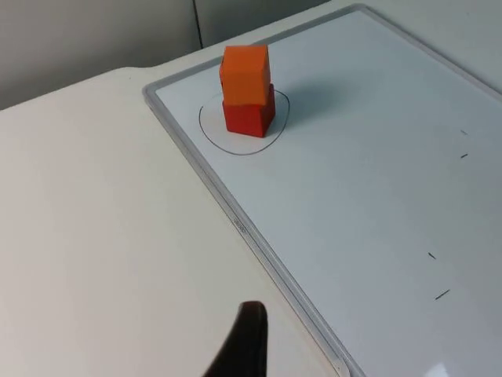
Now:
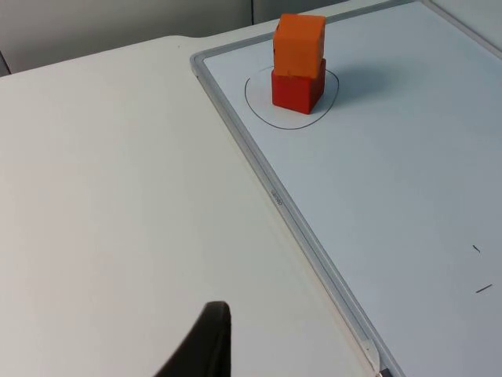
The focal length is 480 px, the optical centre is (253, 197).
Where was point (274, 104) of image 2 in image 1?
[229, 130]
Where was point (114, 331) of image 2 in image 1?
out of view
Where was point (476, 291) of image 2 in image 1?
[435, 298]
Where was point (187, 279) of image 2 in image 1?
[160, 319]
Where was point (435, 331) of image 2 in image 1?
[400, 342]
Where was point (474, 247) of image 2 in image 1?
[429, 254]
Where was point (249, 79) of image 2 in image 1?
[202, 108]
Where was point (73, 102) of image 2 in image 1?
[29, 148]
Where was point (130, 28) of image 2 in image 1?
[79, 64]
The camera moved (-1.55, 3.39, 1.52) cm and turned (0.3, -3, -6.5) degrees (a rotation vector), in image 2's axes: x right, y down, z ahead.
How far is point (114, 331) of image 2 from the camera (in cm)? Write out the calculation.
Match in image 1: out of view, so can't triangulate
Estimated depth: about 42.3 cm
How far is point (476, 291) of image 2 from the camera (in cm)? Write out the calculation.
Match in image 1: (435, 298)
Lens distortion: small
Corrected for the turn = (435, 298) rotated by (-0.3, 3, 6.5) degrees = (451, 325)
Disparity in y = 325 - 291 = 34 px
Pixels from centre = 325 - 197 = 128 px
Depth = (focal length * move down - pixels from centre * move ahead) / disparity = (480 * 3.39 - 128 * 1.52) / 34 = (1627.2 - 194.56) / 34 = 1432.64 / 34 = 42.1 cm
